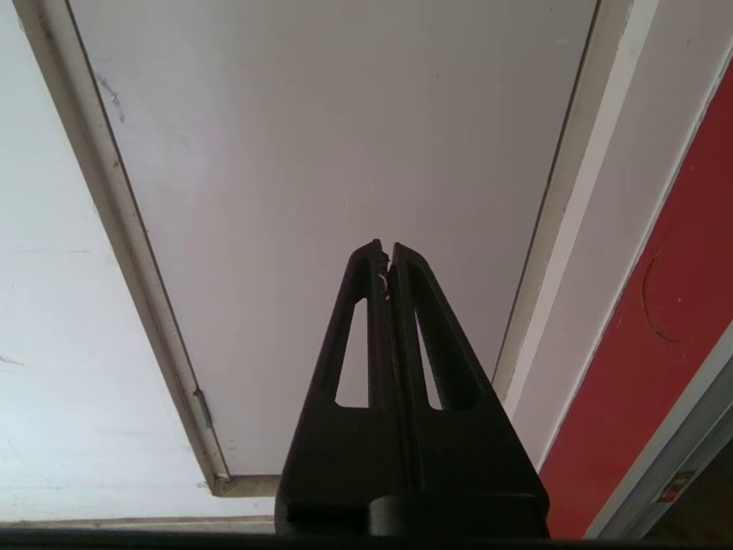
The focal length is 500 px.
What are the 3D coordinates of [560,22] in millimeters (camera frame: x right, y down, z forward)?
(189, -247, 496)

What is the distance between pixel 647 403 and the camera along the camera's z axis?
62.1 centimetres

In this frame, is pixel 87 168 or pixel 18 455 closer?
pixel 87 168

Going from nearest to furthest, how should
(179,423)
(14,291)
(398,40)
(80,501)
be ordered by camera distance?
(398,40), (14,291), (179,423), (80,501)

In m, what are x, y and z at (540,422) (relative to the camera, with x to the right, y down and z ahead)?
(0.300, 0.255, 0.868)

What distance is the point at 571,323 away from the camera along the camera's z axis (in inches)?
28.16

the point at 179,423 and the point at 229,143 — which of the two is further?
the point at 179,423

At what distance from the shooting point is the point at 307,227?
24.69 inches

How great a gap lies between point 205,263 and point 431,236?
302 millimetres

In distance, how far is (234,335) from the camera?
29.49 inches

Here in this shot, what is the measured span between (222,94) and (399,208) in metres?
0.243

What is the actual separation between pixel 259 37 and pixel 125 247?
317 mm

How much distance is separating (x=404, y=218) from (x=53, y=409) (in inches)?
26.36

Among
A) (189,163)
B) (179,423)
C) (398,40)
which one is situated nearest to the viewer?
(398,40)

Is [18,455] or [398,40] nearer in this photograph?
[398,40]

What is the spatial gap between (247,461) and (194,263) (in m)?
0.519

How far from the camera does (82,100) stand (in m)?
0.508

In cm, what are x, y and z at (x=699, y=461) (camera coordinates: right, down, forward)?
(39.8, 22.4, 60.7)

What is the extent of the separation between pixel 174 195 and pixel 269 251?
0.450 ft

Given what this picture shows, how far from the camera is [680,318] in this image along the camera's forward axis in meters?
0.562

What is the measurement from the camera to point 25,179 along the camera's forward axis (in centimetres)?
52.8

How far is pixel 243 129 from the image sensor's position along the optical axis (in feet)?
1.769

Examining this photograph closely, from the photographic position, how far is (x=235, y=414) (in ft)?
2.892
